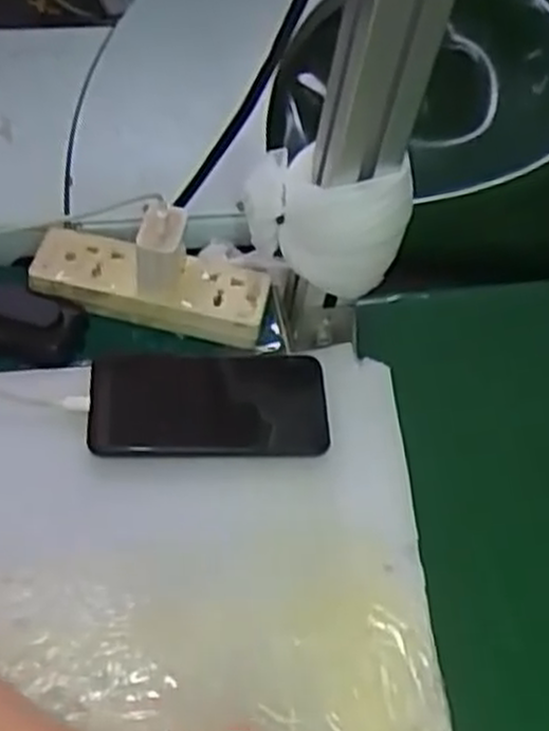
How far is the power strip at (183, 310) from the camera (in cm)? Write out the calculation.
Endpoints: (32, 260), (263, 314)
Real span ≈ 17.2 cm
Span in the image = √((263 - 32)² + (314 - 260)²) = 237 px
Focal length ≈ 830 px
Depth = focal length · real span / span in the image = 830 · 17.2 / 237 = 60.2 cm
